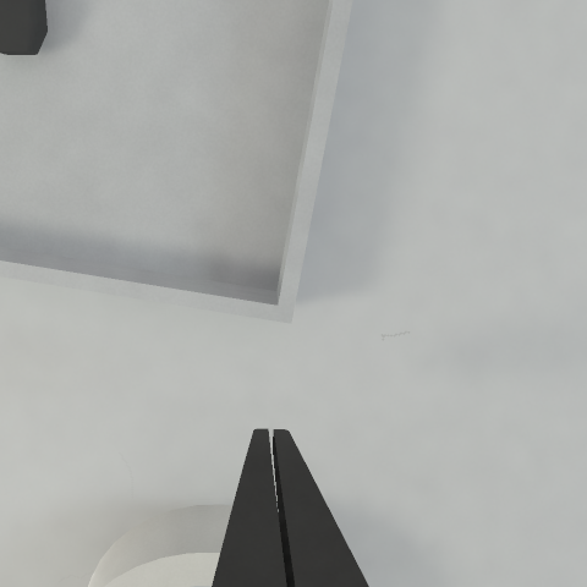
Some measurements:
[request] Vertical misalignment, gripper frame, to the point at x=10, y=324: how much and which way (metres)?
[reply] Up: 0.017 meters.
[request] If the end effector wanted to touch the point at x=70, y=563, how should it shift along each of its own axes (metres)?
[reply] Left: 0.069 meters, down: 0.073 meters and forward: 0.038 meters.
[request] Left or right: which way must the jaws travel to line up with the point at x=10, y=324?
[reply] Left.
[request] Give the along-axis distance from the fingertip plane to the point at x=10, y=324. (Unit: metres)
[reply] 0.040 meters.
